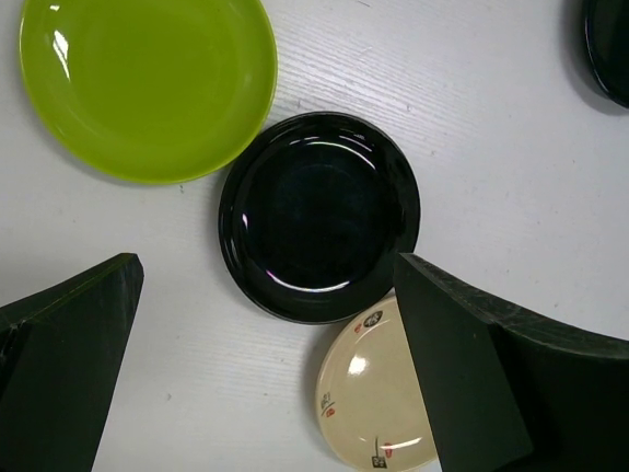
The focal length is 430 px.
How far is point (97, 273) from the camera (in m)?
0.121
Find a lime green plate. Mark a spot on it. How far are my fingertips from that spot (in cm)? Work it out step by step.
Where the fingertips would meet: pixel (265, 262), depth ≈ 14.9 cm
Lime green plate: pixel (149, 50), depth ≈ 26.4 cm
Forward = object depth - fingertip depth = 26.4 - 14.9 = 11.5 cm
Right of the fingertips ≈ -7.7 cm
Down from the fingertips ≈ -11.8 cm
Straight-line distance = sqrt(forward^2 + right^2 + down^2) = sqrt(11.5^2 + (-7.7)^2 + (-11.8)^2) = 18.2 cm
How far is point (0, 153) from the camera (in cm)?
25.3
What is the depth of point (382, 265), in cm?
32.1
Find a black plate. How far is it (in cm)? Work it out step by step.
Pixel: (318, 211)
Opposite edges: (319, 113), (319, 322)
Size in the image = 322 - 113 = 209 px
Real size ≈ 14.7 cm
Depth = focal length * real size / size in the image = 430 * 14.7 / 209 = 30.2 cm
